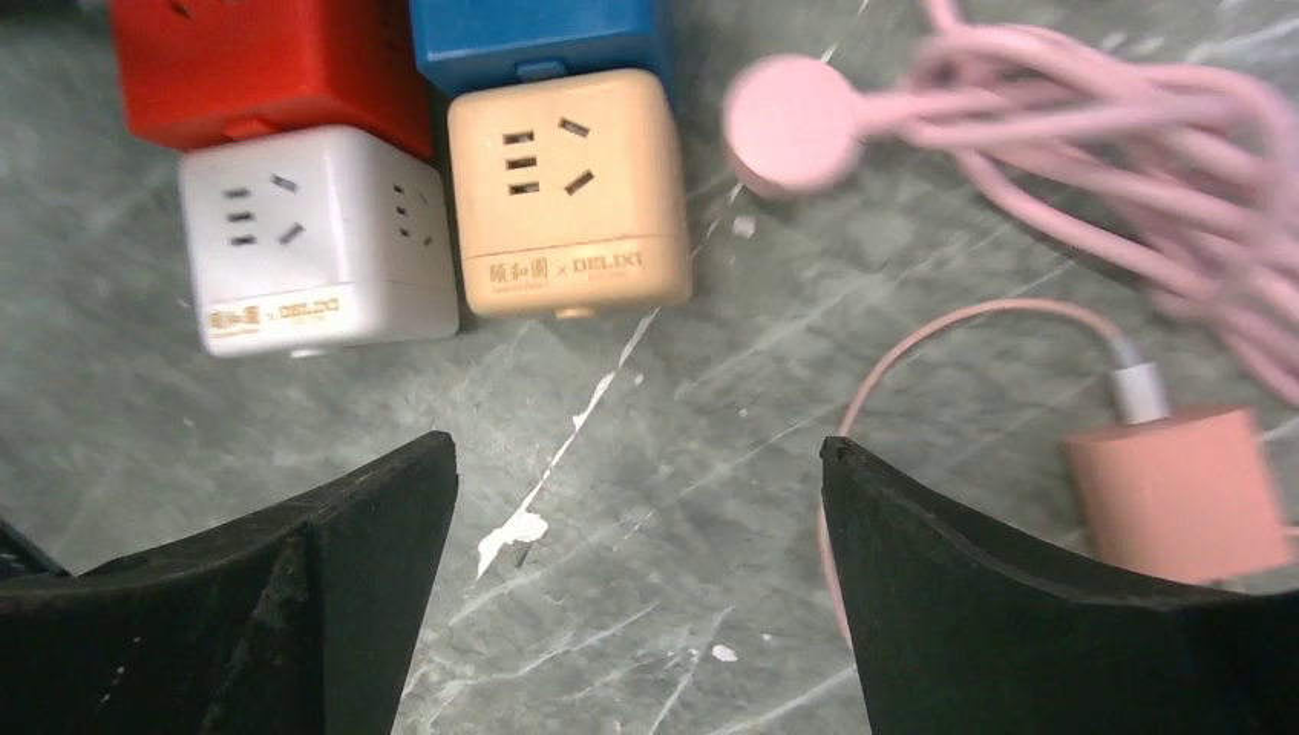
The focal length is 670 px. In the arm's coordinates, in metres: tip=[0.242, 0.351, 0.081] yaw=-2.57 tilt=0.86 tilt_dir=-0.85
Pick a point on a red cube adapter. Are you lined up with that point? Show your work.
Red cube adapter: pixel (241, 68)
Where the gripper would land, going straight down: (682, 415)
Gap right in the image ~ -0.100 m
Gap up in the image ~ 0.092 m
Image right, in the arm's axes = (cos(yaw), sin(yaw)) = (cos(-2.57), sin(-2.57)) = (-0.841, -0.541)
Image up, in the arm's axes = (-sin(yaw), cos(yaw)) = (0.541, -0.841)
Move = gap right * image right + gap up * image up = -0.100 * (-0.841, -0.541) + 0.092 * (0.541, -0.841) = (0.134, -0.023) m
Target = tip + move = (0.242, 0.351) + (0.134, -0.023) = (0.376, 0.328) m
Distance to move = sqrt(0.134**2 + (-0.023)**2) = 0.136 m
Lined up (within 0.02 m)? 0.136 >= 0.02, so no
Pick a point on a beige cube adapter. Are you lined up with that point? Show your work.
Beige cube adapter: pixel (566, 152)
Where the gripper would land, going straight down: (682, 415)
Gap right in the image ~ -0.021 m
Gap up in the image ~ 0.072 m
Image right, in the arm's axes = (cos(yaw), sin(yaw)) = (cos(-2.57), sin(-2.57)) = (-0.841, -0.541)
Image up, in the arm's axes = (-sin(yaw), cos(yaw)) = (0.541, -0.841)
Move = gap right * image right + gap up * image up = -0.021 * (-0.841, -0.541) + 0.072 * (0.541, -0.841) = (0.057, -0.049) m
Target = tip + move = (0.242, 0.351) + (0.057, -0.049) = (0.299, 0.302) m
Distance to move = sqrt(0.057**2 + (-0.049)**2) = 0.075 m
Lined up (within 0.02 m)? 0.075 >= 0.02, so no
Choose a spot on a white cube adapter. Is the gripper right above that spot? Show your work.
White cube adapter: pixel (322, 274)
Where the gripper would land, going straight down: (682, 415)
Gap right in the image ~ -0.085 m
Gap up in the image ~ 0.042 m
Image right, in the arm's axes = (cos(yaw), sin(yaw)) = (cos(-2.57), sin(-2.57)) = (-0.841, -0.541)
Image up, in the arm's axes = (-sin(yaw), cos(yaw)) = (0.541, -0.841)
Move = gap right * image right + gap up * image up = -0.085 * (-0.841, -0.541) + 0.042 * (0.541, -0.841) = (0.094, 0.011) m
Target = tip + move = (0.242, 0.351) + (0.094, 0.011) = (0.336, 0.362) m
Distance to move = sqrt(0.094**2 + 0.011**2) = 0.095 m
Lined up (within 0.02 m)? 0.095 >= 0.02, so no
